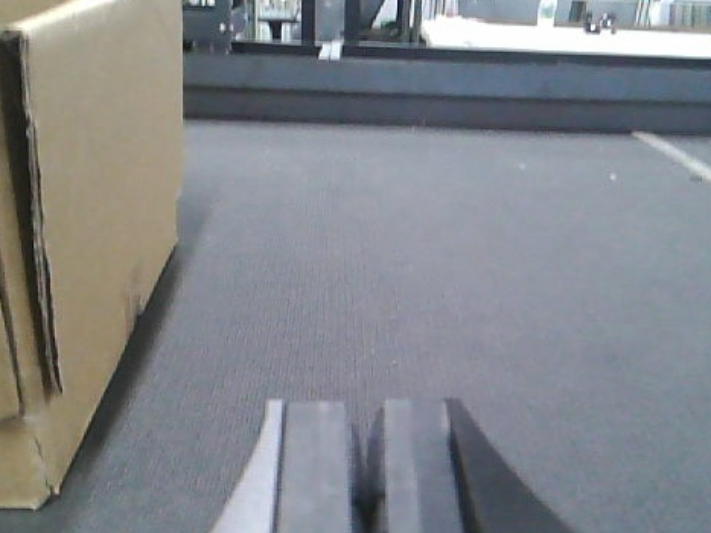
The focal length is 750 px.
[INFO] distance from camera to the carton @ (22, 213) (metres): 0.28
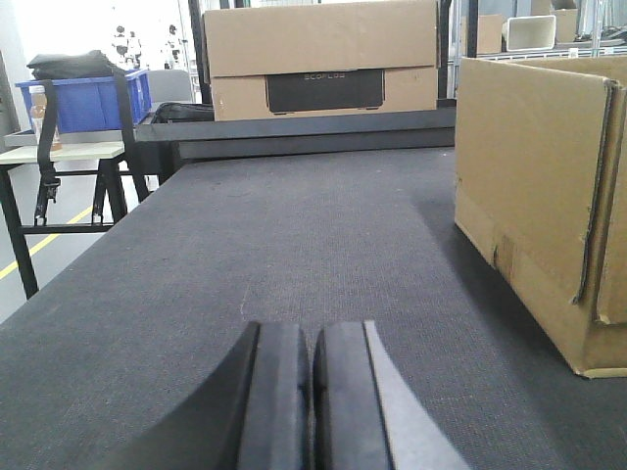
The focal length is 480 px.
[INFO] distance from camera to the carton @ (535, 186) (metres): 0.38
